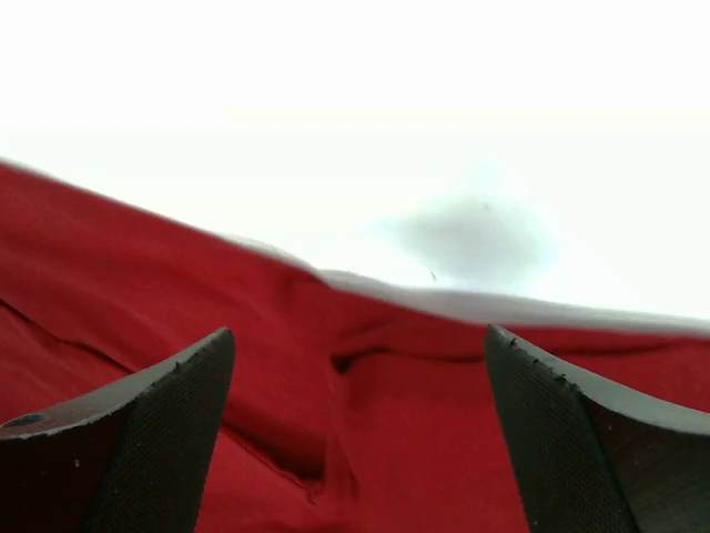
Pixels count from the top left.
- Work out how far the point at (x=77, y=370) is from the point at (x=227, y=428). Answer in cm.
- 11.4 centimetres.
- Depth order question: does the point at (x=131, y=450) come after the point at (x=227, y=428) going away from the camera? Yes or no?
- No.
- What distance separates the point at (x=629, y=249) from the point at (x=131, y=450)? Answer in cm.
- 19.6 centimetres.
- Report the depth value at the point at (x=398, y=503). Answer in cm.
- 24.6 centimetres.
